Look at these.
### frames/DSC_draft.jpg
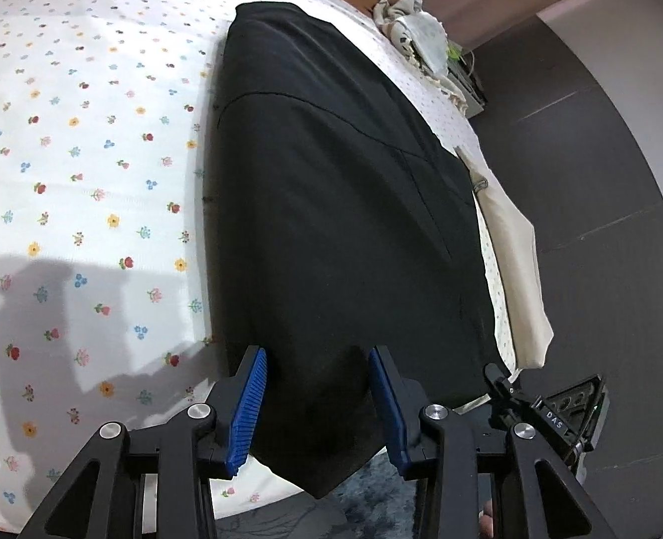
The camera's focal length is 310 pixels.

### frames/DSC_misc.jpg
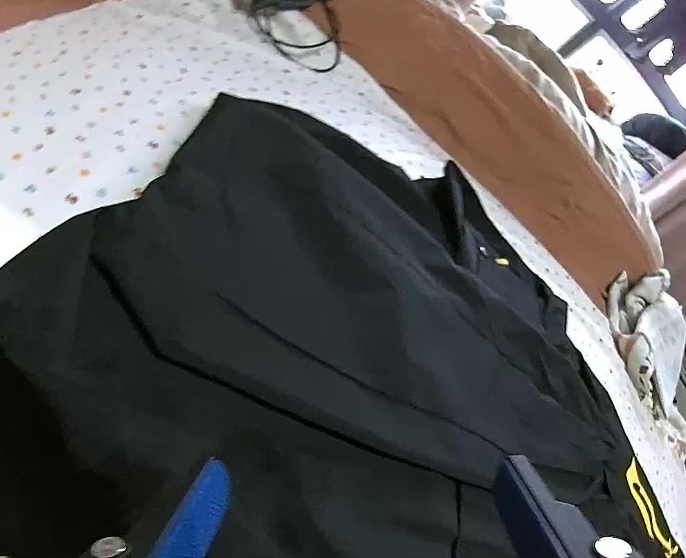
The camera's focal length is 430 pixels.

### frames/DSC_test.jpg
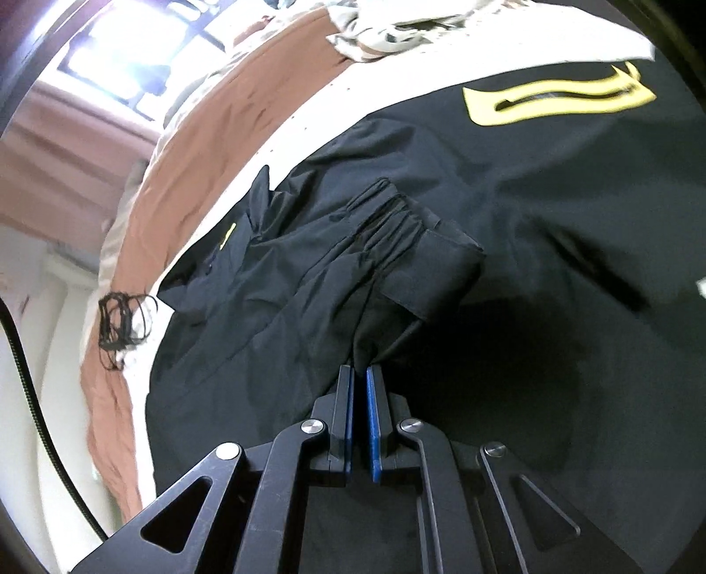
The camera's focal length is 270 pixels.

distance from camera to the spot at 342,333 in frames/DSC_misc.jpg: 0.24 m
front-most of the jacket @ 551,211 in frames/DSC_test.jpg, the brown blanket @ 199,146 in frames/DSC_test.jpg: the jacket
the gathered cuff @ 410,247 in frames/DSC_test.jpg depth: 0.11 m
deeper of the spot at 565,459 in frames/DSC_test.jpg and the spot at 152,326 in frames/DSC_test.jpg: the spot at 152,326 in frames/DSC_test.jpg
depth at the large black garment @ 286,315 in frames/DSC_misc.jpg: 0.22 m
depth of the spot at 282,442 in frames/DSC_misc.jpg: 0.19 m
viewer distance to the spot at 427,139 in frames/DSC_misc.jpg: 0.57 m
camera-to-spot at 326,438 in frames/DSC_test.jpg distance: 0.08 m
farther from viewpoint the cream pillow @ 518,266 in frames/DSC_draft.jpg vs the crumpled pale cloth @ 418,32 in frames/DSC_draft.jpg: the crumpled pale cloth
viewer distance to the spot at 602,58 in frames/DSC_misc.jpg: 1.69 m
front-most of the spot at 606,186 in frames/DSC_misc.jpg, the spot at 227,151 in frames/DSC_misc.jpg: the spot at 227,151 in frames/DSC_misc.jpg
